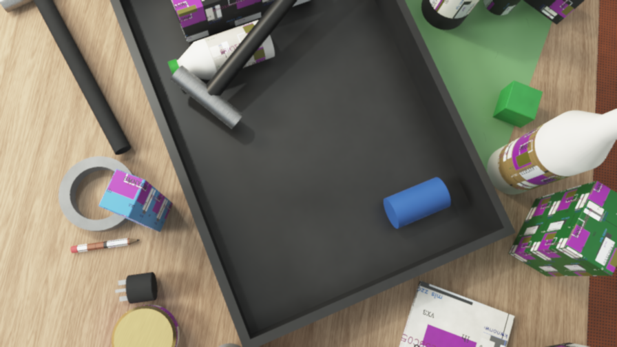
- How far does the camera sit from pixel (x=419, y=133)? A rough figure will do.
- About 833 millimeters
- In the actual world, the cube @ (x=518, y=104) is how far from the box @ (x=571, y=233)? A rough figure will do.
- About 229 millimeters
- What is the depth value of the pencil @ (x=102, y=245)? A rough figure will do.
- About 755 millimeters
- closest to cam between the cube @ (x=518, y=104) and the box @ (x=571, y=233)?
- The box
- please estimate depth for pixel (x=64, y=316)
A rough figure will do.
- About 741 millimeters
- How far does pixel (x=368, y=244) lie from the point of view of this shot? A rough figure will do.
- About 793 millimeters
